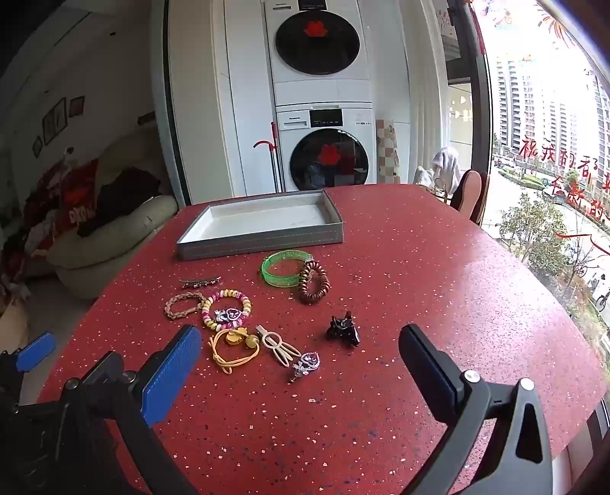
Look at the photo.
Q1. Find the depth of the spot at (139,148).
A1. 1.265 meters

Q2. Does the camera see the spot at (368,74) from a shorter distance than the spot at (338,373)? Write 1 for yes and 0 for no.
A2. 0

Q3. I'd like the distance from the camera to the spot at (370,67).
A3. 1.024 meters

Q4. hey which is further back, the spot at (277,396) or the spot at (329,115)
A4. the spot at (329,115)

